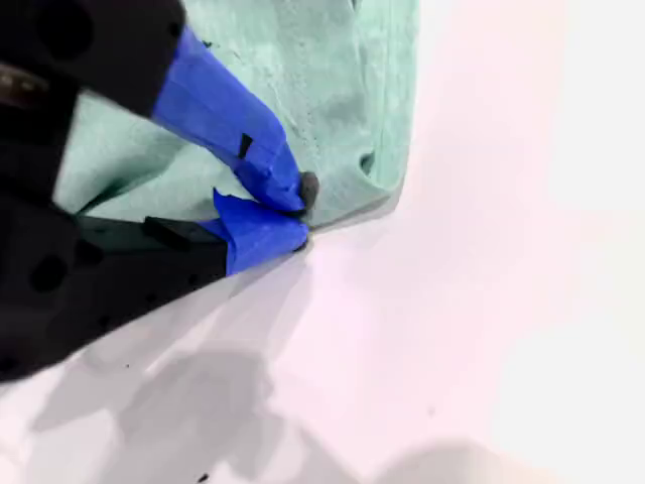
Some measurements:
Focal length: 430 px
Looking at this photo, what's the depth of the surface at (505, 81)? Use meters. I'd say 0.143 meters.
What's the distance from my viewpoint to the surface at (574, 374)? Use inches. It's roughly 4.3 inches from the lens.
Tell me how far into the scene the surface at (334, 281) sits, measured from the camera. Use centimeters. About 13.6 centimeters.
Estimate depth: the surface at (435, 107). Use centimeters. Around 14.7 centimeters.
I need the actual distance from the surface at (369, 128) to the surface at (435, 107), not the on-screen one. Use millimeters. The distance is about 26 millimeters.
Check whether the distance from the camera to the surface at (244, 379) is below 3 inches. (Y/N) N
